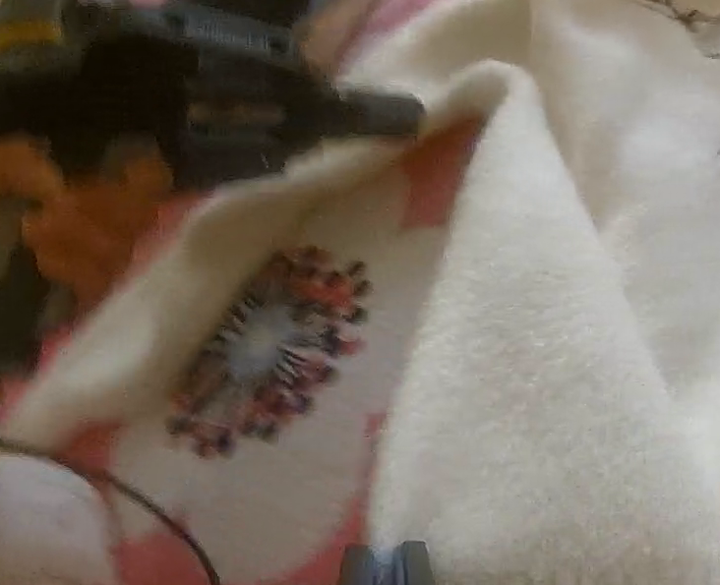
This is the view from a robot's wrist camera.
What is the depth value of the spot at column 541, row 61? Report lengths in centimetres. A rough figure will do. 37 cm
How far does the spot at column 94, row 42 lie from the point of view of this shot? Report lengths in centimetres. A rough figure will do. 28 cm
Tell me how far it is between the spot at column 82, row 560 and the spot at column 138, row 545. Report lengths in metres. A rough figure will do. 0.04 m
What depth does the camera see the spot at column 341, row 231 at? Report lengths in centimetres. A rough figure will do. 41 cm
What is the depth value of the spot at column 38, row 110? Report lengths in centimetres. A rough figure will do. 30 cm
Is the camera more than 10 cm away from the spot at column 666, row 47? yes
